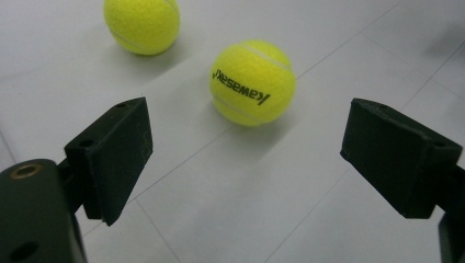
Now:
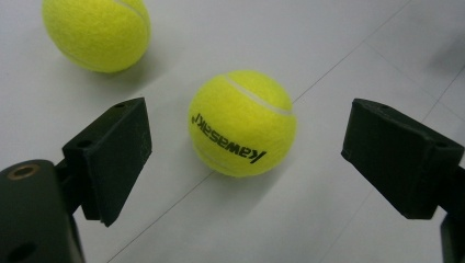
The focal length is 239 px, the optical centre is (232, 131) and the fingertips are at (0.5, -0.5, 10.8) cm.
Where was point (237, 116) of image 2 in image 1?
[247, 65]
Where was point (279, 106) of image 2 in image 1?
[279, 61]
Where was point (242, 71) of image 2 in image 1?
[251, 39]
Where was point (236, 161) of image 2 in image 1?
[246, 103]
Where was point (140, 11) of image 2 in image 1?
[173, 4]
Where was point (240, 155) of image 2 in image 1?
[250, 96]
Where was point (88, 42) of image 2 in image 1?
[136, 25]
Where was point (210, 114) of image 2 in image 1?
[226, 67]
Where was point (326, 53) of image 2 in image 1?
[326, 41]
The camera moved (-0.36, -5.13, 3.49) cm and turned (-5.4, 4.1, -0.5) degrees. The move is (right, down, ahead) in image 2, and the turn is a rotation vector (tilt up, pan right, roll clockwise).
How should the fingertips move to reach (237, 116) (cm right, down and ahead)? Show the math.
Same point in image 1: (247, 65)
Lens distortion: small
Corrected for the turn = (247, 65) rotated by (5.4, -4.1, 0.5) degrees = (231, 40)
Shift in y = 40 − 116 = -76 px
Pixels from centre = 40 − 131 = -91 px
Depth = (focal length × move down − pixels from centre × move ahead) ÷ shift = (239 × (-5.13) − (-91) × 3.49) ÷ (-76) = (-1226.07 − (-317.59)) ÷ (-76) = -908.48 ÷ (-76) = 12.0 cm
Right of the camera = (x − centre x) × depth ÷ focal length = (237 − 232) × 12.0 ÷ 239 = 0.3 cm
Down from the camera = (y − centre y) × depth ÷ focal length = (116 − 131) × 12.0 ÷ 239 = -0.8 cm
Offset = (right, down, depth) − fingertips = (0.3, -0.8, 12.0) − (0.5, -0.5, 10.8) = (-0.2, -0.3, 1.2) cm
Between the fingers? maybe
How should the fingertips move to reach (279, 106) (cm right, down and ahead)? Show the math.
Same point in image 1: (279, 61)
Lens distortion: small
Corrected for the turn = (279, 61) rotated by (5.4, -4.1, 0.5) degrees = (263, 37)
Shift in y = 37 − 106 = -69 px
Pixels from centre = 37 − 131 = -94 px
Depth = (focal length × move down − pixels from centre × move ahead) ÷ shift = (239 × (-5.13) − (-94) × 3.49) ÷ (-69) = (-1226.07 − (-328.06)) ÷ (-69) = -898.01 ÷ (-69) = 13.0 cm
Right of the camera = (x − centre x) × depth ÷ focal length = (279 − 232) × 13.0 ÷ 239 = 2.6 cm
Down from the camera = (y − centre y) × depth ÷ focal length = (106 − 131) × 13.0 ÷ 239 = -1.4 cm
Offset = (right, down, depth) − fingertips = (2.6, -1.4, 13.0) − (0.5, -0.5, 10.8) = (2.1, -0.9, 2.2) cm
Between the fingers? no
